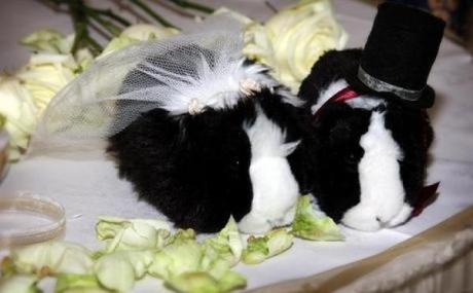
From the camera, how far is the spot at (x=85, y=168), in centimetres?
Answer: Roughly 94.2 cm from the viewpoint.
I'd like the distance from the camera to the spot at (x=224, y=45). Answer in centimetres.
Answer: Its depth is about 87.8 cm.
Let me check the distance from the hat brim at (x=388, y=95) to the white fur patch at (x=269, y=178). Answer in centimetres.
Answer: Roughly 10.0 cm.
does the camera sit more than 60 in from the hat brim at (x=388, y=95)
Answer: No
